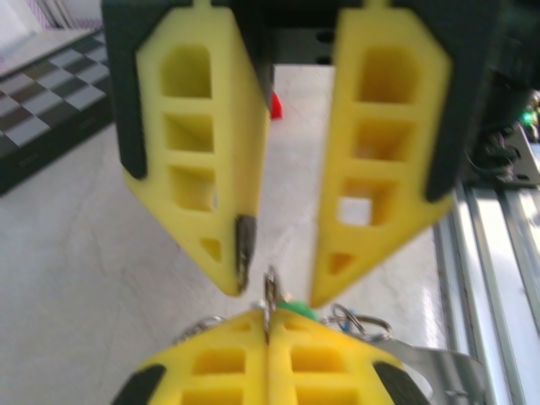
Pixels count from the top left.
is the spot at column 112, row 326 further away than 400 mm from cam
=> No.
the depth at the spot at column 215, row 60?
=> 63 mm.
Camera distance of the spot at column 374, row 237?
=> 68 mm.
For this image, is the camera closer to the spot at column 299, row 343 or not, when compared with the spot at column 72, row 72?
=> Yes.
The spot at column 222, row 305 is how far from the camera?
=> 281 mm.
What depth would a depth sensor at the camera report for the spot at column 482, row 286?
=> 272 mm.
